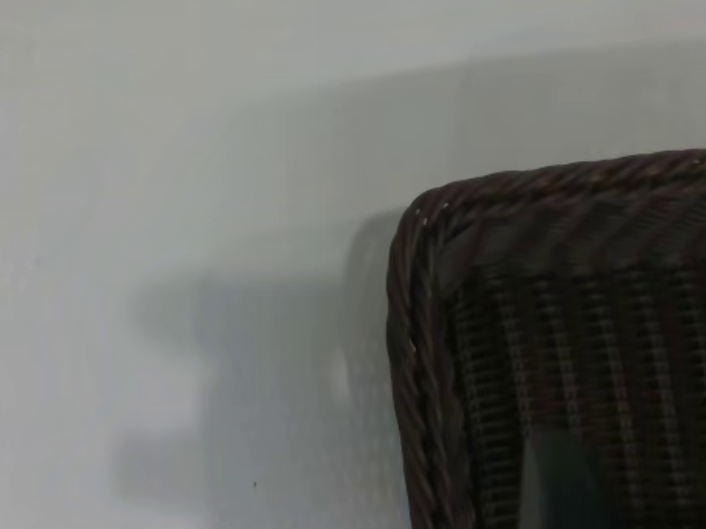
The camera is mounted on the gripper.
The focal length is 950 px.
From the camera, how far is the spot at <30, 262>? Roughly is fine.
42 cm
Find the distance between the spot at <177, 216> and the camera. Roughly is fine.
42 cm
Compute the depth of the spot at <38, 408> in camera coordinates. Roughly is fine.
41 cm
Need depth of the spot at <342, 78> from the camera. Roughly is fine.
44 cm
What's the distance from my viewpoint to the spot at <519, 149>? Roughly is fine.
44 cm
